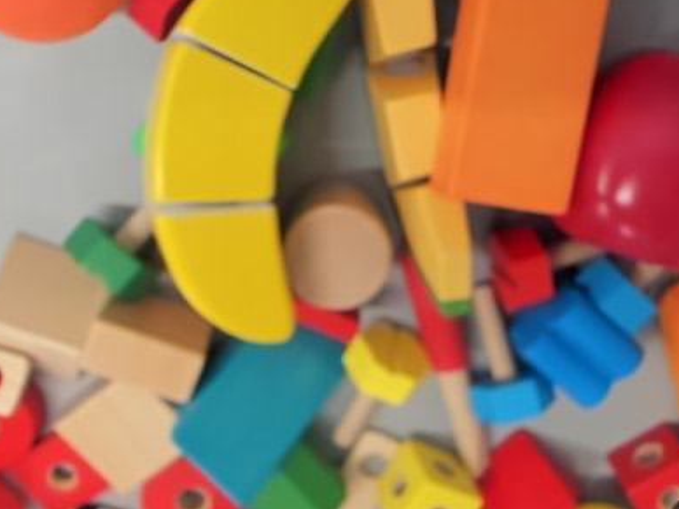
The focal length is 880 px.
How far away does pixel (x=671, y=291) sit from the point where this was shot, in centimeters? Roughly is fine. 38 cm
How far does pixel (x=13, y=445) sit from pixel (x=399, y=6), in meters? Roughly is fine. 0.25 m
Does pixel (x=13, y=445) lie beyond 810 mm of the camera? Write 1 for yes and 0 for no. 0
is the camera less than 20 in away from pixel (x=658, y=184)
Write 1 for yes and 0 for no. 1
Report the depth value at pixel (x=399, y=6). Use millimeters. 303 mm
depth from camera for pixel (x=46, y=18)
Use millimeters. 284 mm
